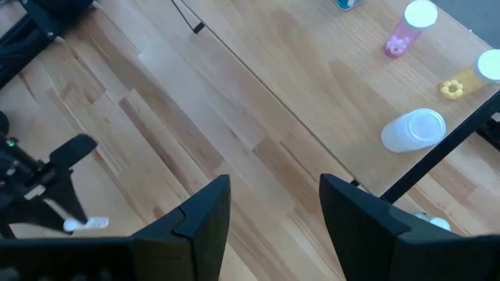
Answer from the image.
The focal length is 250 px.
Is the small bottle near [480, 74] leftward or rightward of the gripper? Right.
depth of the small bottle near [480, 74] 20.6 cm.
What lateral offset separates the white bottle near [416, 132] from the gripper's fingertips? Right: 12.2 cm.
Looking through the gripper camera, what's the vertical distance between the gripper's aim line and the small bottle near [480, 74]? Up: 3.4 cm.
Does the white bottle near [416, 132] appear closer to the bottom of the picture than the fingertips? No.
